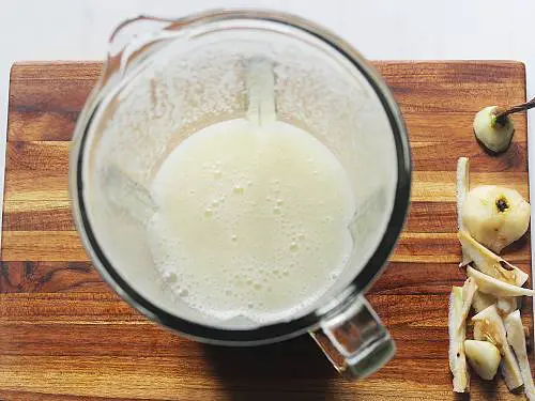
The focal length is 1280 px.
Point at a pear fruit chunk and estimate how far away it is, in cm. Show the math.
Pixel: (499, 339)
Opposite edges: (483, 310), (518, 386)
Span in pixels = √((518 − 483)² + (386 − 310)²) = 84 px
Physical span ≈ 5.0 cm
Depth = focal length × physical span ÷ span in pixels = 1280 × 5.0 ÷ 84 = 76.2 cm
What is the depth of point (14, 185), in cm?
79.2
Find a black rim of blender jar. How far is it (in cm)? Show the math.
Pixel: (358, 280)
Opposite edges: (147, 315), (394, 101)
Span in pixels = √((394 − 147)² + (315 − 101)²) = 327 px
Physical span ≈ 16.9 cm
Depth = focal length × physical span ÷ span in pixels = 1280 × 16.9 ÷ 327 = 66.2 cm
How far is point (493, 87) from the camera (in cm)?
79.6
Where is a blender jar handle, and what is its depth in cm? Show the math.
Pixel: (355, 340)
Opposite edges: (335, 314), (378, 369)
Span in pixels = √((378 − 335)² + (369 − 314)²) = 70 px
Physical span ≈ 3.5 cm
Depth = focal length × physical span ÷ span in pixels = 1280 × 3.5 ÷ 70 = 64.0 cm
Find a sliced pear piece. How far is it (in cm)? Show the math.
Pixel: (457, 342)
Opposite edges: (454, 287), (460, 391)
Span in pixels = √((460 − 454)² + (391 − 287)²) = 104 px
Physical span ≈ 6.3 cm
Depth = focal length × physical span ÷ span in pixels = 1280 × 6.3 ÷ 104 = 77.5 cm
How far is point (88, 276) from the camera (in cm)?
78.3
